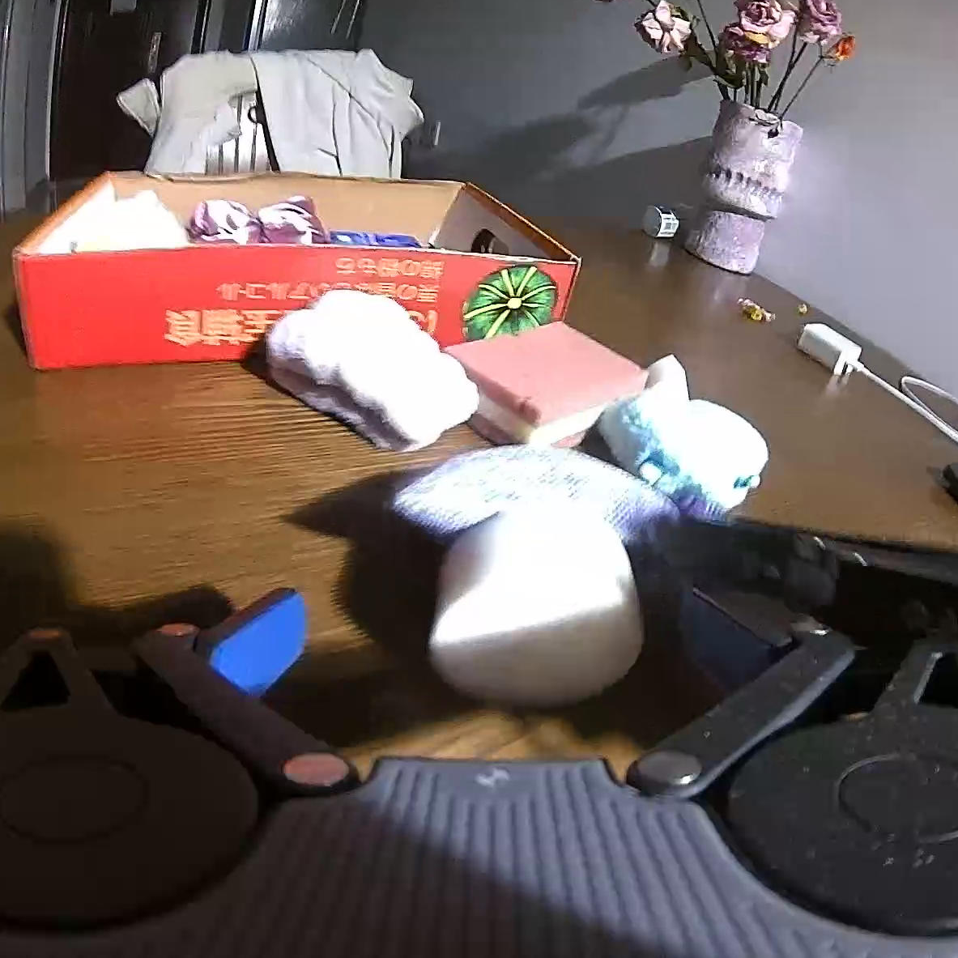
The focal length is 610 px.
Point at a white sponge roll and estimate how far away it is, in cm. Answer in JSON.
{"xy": [537, 608], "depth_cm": 14.7}
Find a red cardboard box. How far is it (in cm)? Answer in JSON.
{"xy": [199, 301], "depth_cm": 29.1}
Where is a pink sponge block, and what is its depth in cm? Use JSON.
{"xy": [546, 382], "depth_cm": 30.8}
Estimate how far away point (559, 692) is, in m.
0.15
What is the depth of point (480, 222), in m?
0.49
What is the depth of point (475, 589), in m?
0.15
